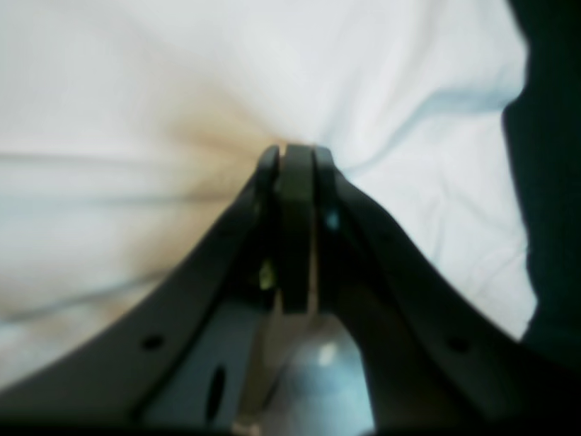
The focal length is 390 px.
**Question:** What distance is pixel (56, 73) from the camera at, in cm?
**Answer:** 15.8 cm.

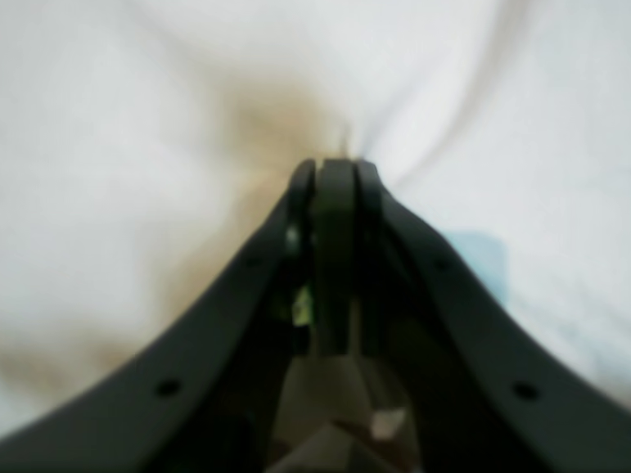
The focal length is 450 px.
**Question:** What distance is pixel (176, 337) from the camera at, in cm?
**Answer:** 6.9 cm.

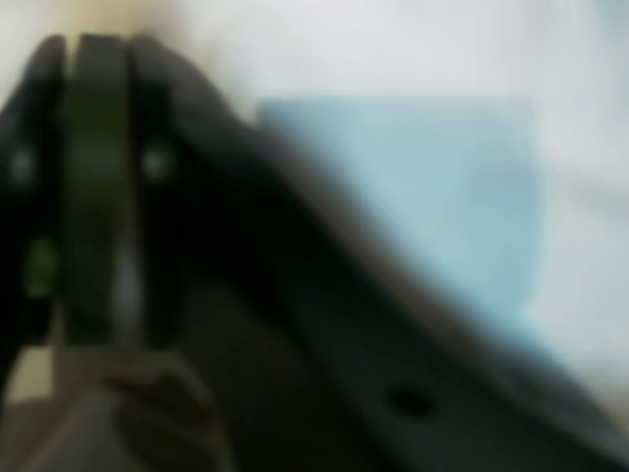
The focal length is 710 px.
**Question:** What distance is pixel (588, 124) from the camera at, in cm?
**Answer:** 13.3 cm.

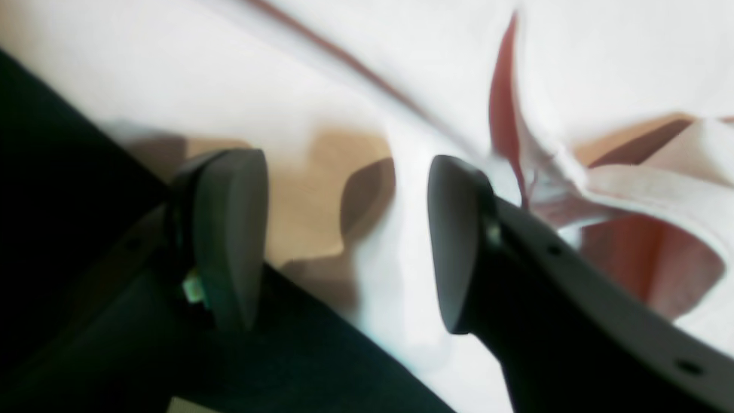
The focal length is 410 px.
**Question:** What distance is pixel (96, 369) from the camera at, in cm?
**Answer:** 6.1 cm.

